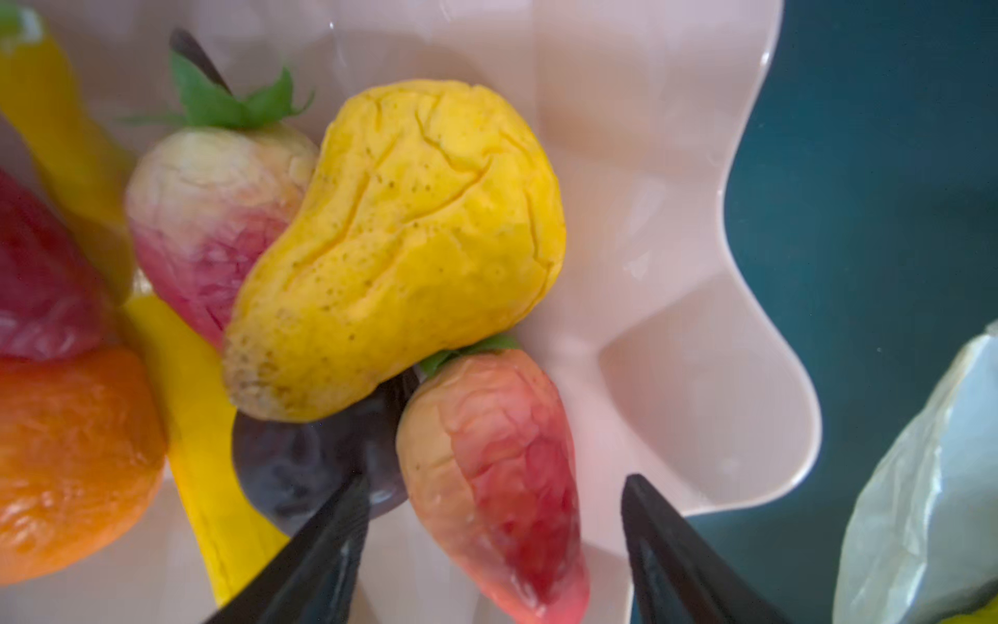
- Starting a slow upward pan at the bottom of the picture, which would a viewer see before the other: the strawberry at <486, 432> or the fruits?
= the strawberry
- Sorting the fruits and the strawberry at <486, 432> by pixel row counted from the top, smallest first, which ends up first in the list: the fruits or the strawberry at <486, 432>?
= the fruits
